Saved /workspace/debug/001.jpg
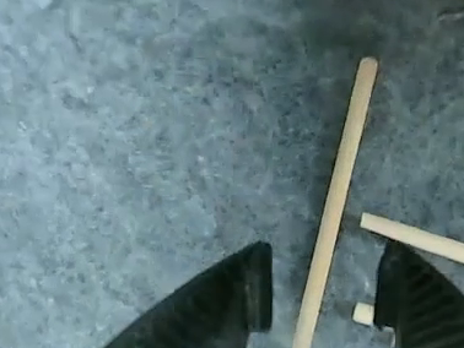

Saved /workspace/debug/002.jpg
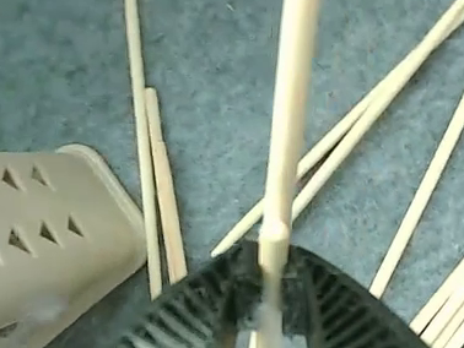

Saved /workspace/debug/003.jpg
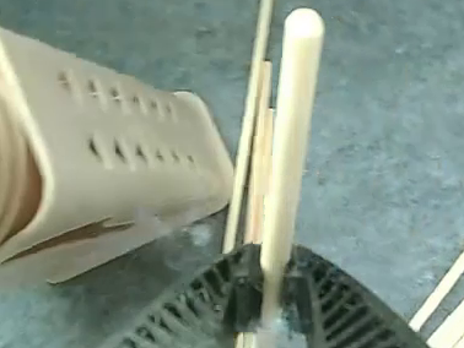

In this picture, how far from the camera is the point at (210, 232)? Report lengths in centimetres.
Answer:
roughly 31.9 centimetres
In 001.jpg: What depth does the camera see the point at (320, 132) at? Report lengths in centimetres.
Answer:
roughly 17.1 centimetres
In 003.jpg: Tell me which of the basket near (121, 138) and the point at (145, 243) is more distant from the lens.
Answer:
the point at (145, 243)
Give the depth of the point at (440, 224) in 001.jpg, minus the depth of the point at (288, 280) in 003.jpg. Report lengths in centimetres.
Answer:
3.7 centimetres
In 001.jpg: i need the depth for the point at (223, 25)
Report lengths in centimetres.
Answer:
roughly 18.1 centimetres
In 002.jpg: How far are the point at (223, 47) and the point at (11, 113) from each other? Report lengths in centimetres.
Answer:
roughly 12.4 centimetres
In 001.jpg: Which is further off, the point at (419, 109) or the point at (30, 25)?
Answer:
the point at (30, 25)
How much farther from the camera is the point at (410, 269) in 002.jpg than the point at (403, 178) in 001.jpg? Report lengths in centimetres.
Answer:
7.0 centimetres
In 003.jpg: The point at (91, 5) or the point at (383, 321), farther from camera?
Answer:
the point at (91, 5)
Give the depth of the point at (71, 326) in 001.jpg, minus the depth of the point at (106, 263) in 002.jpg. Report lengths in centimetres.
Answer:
-5.8 centimetres
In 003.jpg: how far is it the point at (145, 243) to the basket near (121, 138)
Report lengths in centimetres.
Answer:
roughly 12.3 centimetres
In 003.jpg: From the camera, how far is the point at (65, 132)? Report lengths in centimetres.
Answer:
roughly 18.7 centimetres
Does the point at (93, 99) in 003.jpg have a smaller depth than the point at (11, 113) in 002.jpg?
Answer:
yes
